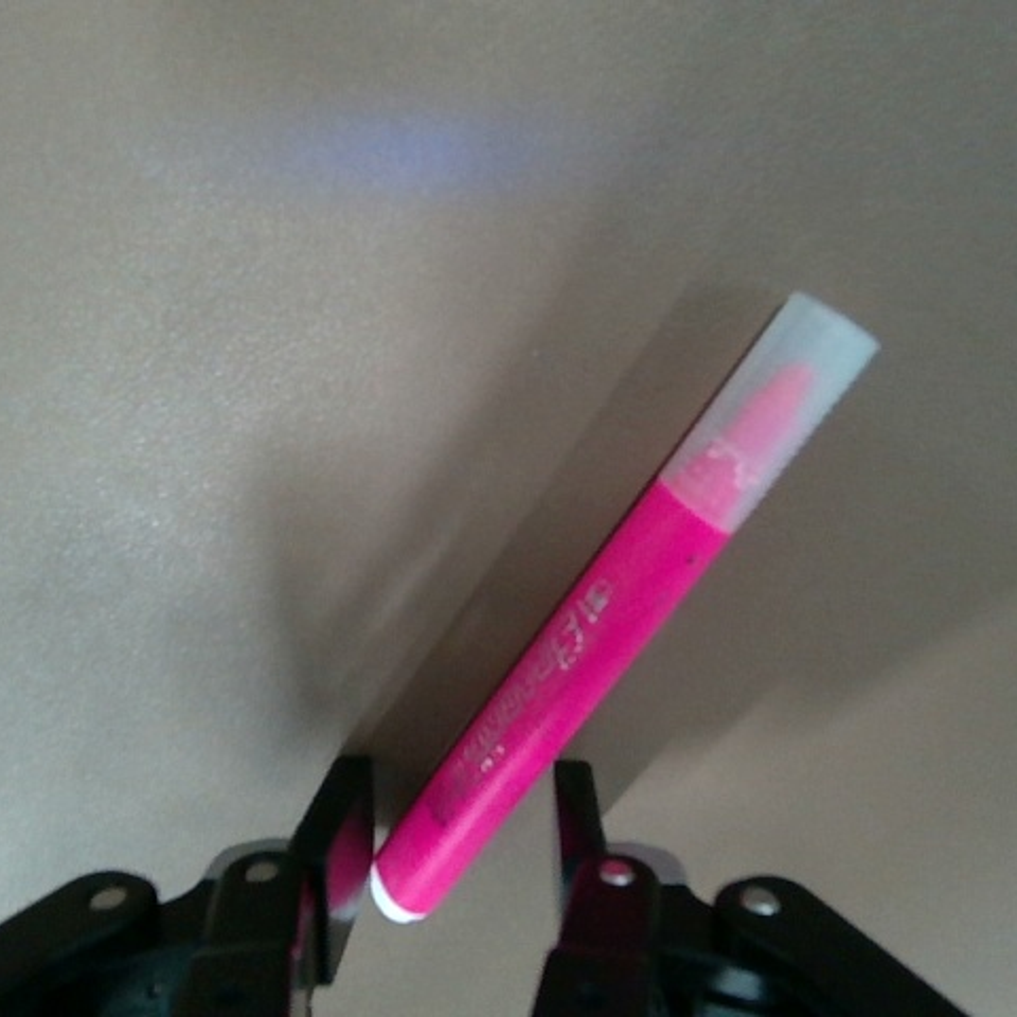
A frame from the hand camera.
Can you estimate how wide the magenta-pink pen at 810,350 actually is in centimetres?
1.5
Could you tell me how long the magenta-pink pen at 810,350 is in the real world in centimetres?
12.9
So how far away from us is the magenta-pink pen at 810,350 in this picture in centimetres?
12.5
